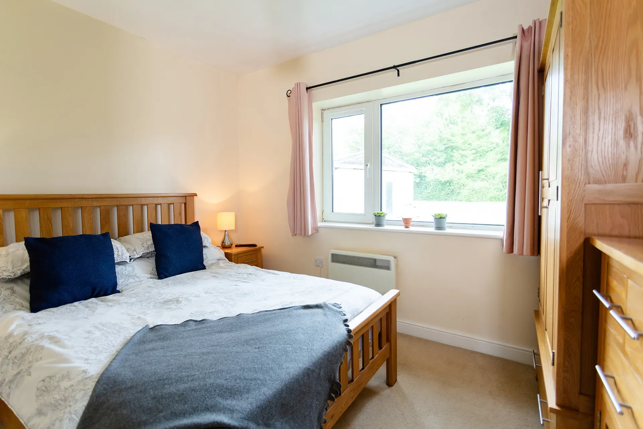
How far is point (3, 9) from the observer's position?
6.79 feet

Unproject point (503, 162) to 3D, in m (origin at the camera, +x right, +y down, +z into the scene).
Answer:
(1.42, -0.40, 2.49)

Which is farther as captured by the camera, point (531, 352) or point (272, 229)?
point (272, 229)

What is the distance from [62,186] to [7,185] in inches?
11.8

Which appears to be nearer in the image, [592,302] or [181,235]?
[592,302]

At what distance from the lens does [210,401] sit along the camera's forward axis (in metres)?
0.93

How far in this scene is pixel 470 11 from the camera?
2.32 meters

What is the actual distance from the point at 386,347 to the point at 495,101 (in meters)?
2.03

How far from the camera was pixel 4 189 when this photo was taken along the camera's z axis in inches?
82.0

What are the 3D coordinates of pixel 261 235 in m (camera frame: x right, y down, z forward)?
(-0.69, 0.24, 3.66)

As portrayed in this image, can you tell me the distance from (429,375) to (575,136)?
169 centimetres

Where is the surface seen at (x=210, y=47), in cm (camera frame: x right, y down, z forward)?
(-103, -155, 298)

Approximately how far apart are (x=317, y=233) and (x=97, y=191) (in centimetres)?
191

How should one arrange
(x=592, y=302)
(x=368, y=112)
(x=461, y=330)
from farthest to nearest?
1. (x=368, y=112)
2. (x=461, y=330)
3. (x=592, y=302)

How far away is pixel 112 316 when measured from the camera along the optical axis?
1.61m

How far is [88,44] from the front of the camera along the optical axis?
2477 mm

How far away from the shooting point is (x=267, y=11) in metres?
2.41

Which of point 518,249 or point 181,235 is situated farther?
point 181,235

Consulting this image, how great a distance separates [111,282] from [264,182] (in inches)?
73.8

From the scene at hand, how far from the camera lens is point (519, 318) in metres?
2.26

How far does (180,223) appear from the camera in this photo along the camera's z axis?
2.90 meters

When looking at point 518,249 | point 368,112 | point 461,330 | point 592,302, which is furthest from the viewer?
point 368,112

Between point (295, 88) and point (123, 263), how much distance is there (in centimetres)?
212
